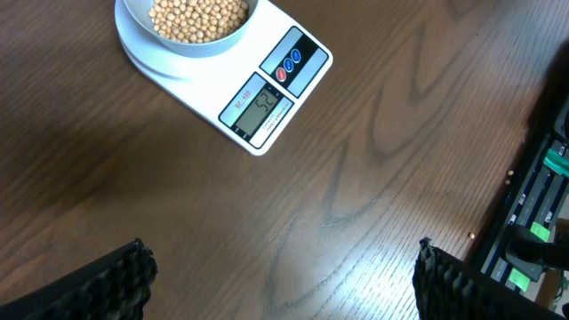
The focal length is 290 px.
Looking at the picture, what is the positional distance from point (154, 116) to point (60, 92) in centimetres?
9.8

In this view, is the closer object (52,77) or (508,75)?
(52,77)

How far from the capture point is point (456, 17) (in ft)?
1.29

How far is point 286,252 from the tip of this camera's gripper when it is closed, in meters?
0.22

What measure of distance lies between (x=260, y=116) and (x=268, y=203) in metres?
0.09

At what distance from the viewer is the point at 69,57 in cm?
30.5

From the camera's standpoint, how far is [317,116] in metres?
0.34

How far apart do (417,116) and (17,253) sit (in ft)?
1.48

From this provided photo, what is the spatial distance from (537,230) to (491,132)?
0.13 m

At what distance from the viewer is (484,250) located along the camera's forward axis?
1.082 ft

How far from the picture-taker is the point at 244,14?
288mm

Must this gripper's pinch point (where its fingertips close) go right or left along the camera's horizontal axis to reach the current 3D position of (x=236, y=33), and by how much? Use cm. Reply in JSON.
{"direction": "left", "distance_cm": 4.3}

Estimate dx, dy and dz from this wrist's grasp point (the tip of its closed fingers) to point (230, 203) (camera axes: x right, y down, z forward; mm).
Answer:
(-58, 12, 212)

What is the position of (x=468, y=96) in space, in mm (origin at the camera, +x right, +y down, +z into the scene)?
(239, -84, 377)

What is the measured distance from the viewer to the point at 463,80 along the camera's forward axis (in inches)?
14.96

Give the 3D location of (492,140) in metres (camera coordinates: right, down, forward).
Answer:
(0.267, -0.025, 0.372)

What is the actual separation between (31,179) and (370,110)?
36.8cm

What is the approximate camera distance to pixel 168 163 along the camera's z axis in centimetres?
30.4

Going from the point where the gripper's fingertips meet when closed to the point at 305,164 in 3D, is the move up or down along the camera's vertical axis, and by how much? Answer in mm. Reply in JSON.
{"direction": "up", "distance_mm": 30}

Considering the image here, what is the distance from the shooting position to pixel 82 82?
30.3 cm

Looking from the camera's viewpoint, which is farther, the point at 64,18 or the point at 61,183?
the point at 64,18

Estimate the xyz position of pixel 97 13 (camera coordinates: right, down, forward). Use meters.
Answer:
(-0.210, -0.163, 0.317)

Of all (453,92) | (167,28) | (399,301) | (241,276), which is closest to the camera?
(167,28)

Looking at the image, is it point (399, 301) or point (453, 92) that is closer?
point (399, 301)

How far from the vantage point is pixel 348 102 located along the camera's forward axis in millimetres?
348

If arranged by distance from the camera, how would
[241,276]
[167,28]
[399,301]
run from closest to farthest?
[167,28] → [241,276] → [399,301]

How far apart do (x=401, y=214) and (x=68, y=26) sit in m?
0.43
